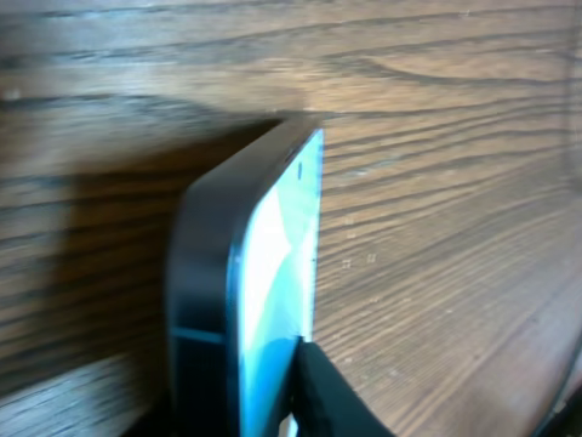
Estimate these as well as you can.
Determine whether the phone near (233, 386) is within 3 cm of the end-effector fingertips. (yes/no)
no
